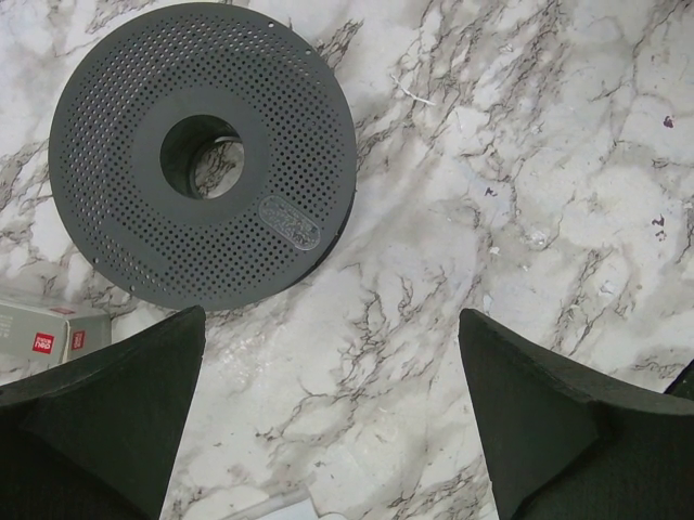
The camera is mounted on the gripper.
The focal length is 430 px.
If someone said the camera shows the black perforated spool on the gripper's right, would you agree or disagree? disagree
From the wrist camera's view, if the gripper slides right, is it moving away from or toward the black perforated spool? away from
